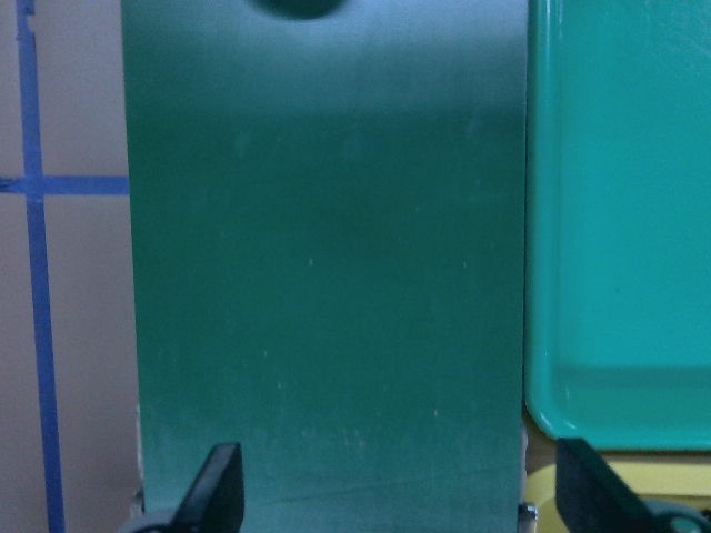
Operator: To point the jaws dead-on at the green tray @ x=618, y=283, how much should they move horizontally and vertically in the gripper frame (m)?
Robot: 0.116 right / 0.039 up
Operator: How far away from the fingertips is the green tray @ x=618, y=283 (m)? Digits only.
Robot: 0.157
